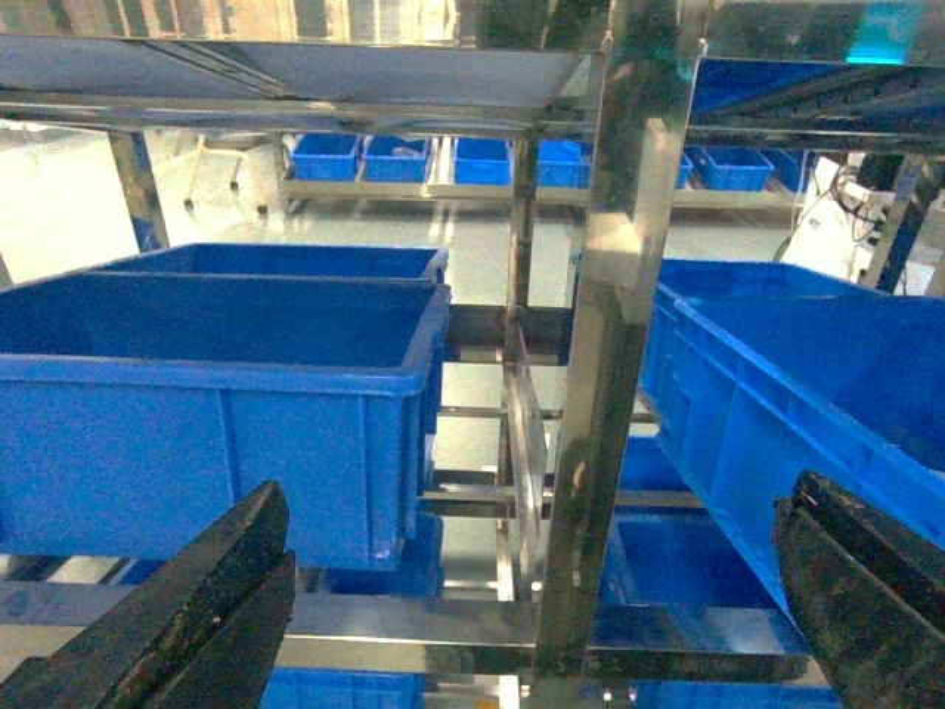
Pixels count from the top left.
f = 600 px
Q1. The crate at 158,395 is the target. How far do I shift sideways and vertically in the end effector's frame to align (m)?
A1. Left by 0.233 meters, then down by 0.157 meters.

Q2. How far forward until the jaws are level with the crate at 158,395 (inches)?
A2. 10.7 inches.

